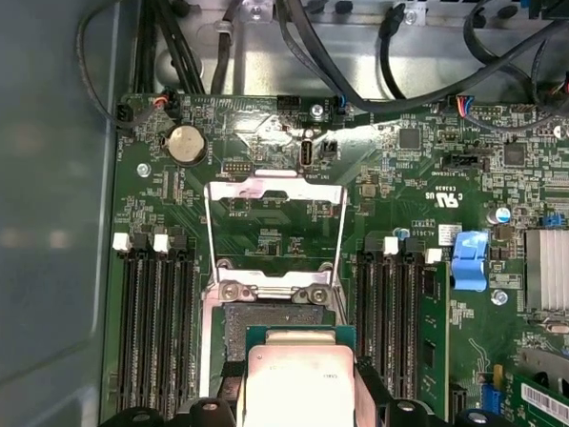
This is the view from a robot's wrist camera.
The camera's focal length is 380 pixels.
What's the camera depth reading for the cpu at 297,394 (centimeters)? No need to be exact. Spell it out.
Fourteen centimetres.
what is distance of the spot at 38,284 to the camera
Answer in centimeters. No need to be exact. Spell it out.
Fifteen centimetres.
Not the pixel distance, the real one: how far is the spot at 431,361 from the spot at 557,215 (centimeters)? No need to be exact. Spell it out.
Eleven centimetres.
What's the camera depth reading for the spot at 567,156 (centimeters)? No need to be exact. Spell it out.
Twenty-one centimetres.
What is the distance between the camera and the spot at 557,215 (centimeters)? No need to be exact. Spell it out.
Twenty centimetres.
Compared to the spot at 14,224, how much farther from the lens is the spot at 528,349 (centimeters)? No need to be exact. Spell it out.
Four centimetres.
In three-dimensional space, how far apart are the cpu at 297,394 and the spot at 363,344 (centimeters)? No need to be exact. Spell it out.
Six centimetres.
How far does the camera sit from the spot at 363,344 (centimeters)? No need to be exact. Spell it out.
Twenty centimetres.
